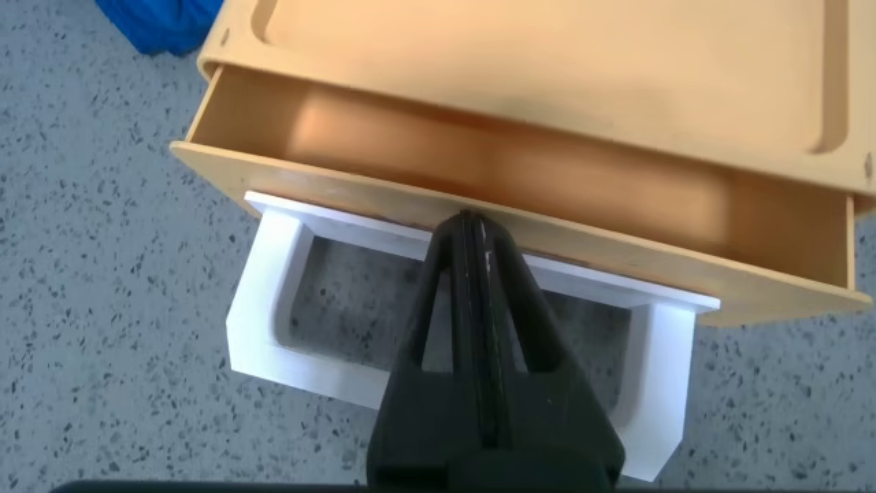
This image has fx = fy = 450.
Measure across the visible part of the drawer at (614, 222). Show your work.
Actual span ~ 18.5 cm
Opposite edges: (189, 132), (853, 274)
Span in pixels = sqrt((853 - 189)**2 + (274 - 132)**2) = 679 px
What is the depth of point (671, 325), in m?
0.140
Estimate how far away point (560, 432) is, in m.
0.073
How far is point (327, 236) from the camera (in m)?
0.162
